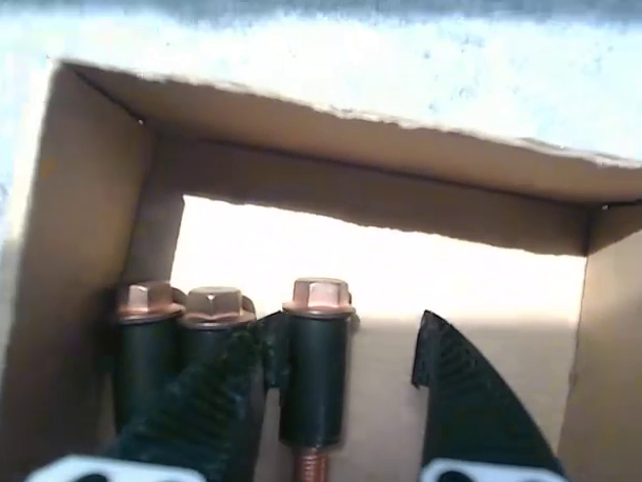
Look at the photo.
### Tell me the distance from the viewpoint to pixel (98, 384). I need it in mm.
135 mm

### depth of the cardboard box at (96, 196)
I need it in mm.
113 mm

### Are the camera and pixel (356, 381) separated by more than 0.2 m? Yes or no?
no

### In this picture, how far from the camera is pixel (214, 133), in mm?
134 mm

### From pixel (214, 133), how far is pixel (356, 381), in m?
0.086 m

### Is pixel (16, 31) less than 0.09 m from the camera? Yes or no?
no

